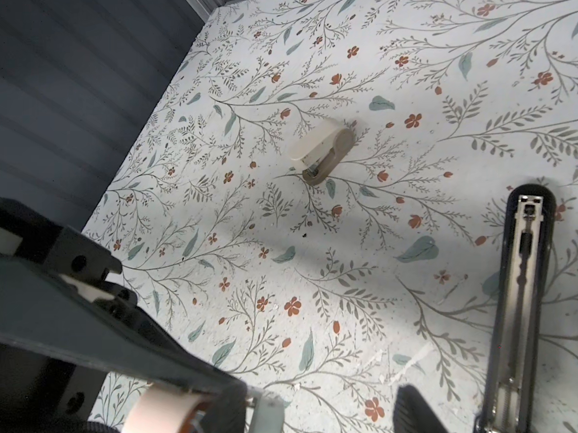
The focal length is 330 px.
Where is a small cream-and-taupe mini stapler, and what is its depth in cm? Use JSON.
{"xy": [322, 151], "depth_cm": 32.7}
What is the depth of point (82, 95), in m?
0.569
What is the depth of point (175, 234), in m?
0.431
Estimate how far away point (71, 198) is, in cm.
58.0
